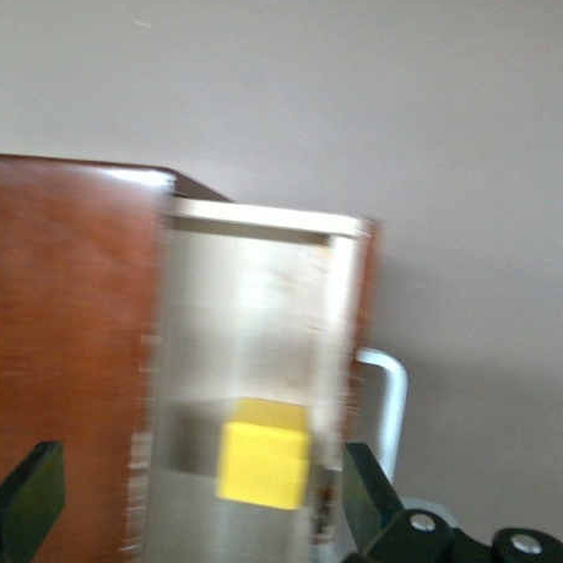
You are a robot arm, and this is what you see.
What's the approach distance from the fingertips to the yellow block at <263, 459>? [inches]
Around 4.0 in to go.
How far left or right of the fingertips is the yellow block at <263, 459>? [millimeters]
Probably 27 mm right.
